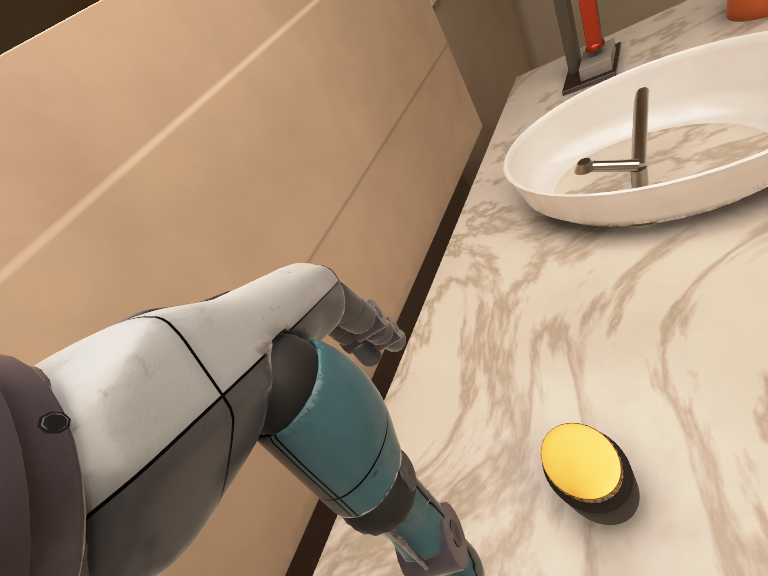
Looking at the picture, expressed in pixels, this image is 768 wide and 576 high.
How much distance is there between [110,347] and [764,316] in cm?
67.7

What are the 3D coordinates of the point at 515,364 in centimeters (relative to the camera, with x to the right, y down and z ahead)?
(24.2, 14.1, 58.4)

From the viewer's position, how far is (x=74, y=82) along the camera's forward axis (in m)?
0.389

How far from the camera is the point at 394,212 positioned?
825 mm

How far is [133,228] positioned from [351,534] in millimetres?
611

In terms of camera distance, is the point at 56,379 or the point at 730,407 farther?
the point at 730,407

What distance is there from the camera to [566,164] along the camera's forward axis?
815 millimetres

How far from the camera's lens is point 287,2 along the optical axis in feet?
1.975

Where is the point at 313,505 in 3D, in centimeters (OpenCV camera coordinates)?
(-14.2, 43.8, 64.0)

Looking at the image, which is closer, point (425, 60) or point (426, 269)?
point (425, 60)

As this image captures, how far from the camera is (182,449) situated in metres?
0.061

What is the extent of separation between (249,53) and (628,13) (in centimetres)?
221.7

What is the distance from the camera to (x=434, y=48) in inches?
37.92

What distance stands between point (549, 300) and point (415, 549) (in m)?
0.595

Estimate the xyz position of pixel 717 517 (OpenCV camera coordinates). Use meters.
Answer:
(0.370, 0.255, 0.352)

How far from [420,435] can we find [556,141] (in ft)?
2.559

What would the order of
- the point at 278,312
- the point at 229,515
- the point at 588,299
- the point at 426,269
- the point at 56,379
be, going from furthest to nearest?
the point at 426,269 > the point at 588,299 > the point at 229,515 > the point at 278,312 > the point at 56,379

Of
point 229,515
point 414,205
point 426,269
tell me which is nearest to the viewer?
point 229,515

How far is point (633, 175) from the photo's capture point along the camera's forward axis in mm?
553

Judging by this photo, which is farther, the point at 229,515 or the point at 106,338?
the point at 229,515

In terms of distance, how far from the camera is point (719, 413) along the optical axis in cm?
39.9

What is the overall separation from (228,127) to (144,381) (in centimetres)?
57.8

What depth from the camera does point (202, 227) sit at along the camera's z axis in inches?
19.42
